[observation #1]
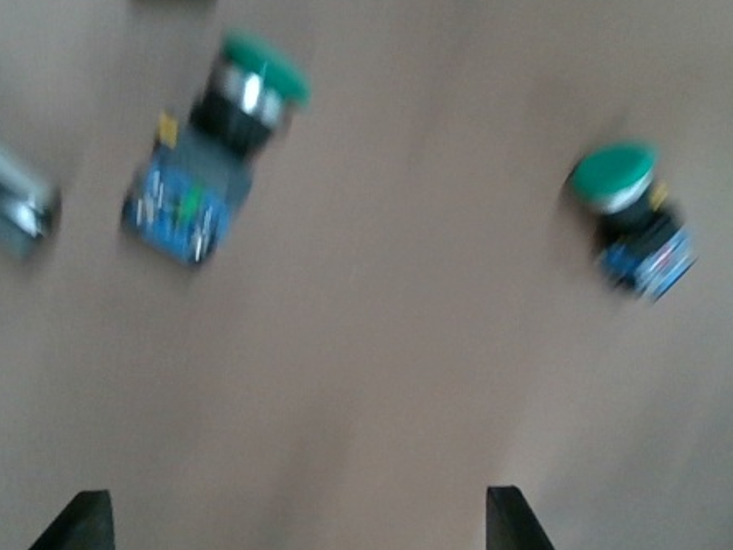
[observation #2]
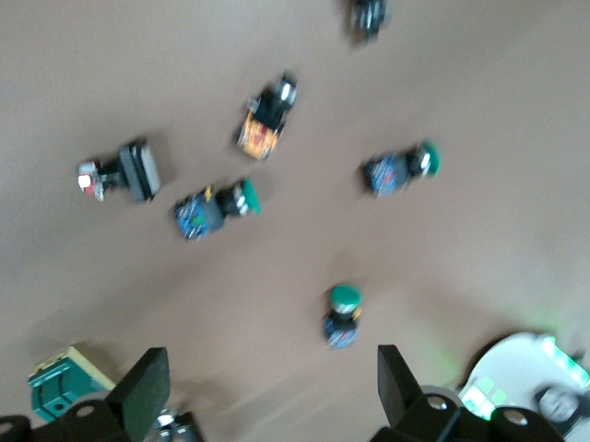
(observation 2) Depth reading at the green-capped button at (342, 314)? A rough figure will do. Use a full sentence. Judging by eye, the green-capped button at (342, 314) is 44 cm from the camera.
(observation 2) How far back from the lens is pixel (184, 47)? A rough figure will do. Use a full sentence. From where the picture was taken, pixel (184, 47) is about 30 cm away.
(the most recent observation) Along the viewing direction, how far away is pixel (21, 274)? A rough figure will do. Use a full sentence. The depth of pixel (21, 274) is 33 cm.
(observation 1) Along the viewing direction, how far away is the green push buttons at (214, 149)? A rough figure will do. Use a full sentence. The distance from the camera to the green push buttons at (214, 149) is 22 cm.
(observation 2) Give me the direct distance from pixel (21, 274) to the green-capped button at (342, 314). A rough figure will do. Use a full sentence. The distance of pixel (21, 274) from the green-capped button at (342, 314) is about 34 cm.
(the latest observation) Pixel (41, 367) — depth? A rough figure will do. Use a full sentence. Pixel (41, 367) sits 36 cm from the camera.
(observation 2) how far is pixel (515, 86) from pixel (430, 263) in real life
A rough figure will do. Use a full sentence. The real-world distance between pixel (430, 263) and pixel (515, 86) is approximately 24 cm.
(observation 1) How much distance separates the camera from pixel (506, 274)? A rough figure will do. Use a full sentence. The camera sees pixel (506, 274) at a depth of 32 cm.
